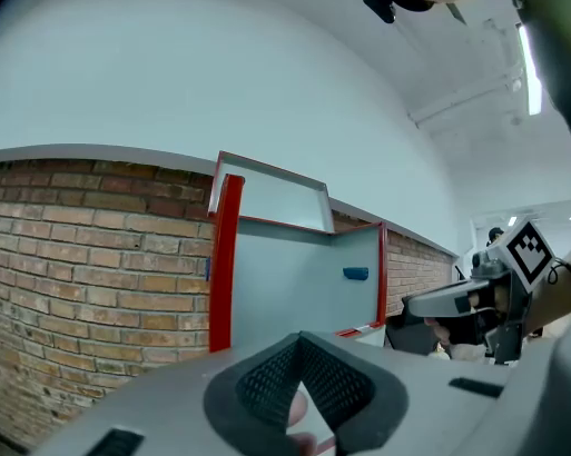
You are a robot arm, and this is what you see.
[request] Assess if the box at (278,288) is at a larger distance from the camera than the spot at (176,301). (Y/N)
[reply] N
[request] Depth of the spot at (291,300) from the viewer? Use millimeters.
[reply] Roughly 385mm
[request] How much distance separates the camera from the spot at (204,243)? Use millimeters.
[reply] Roughly 523mm
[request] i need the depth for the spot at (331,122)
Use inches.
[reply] Roughly 28.1in
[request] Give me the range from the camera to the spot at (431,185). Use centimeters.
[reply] Roughly 136.0cm
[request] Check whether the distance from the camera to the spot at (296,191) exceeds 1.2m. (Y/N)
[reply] N
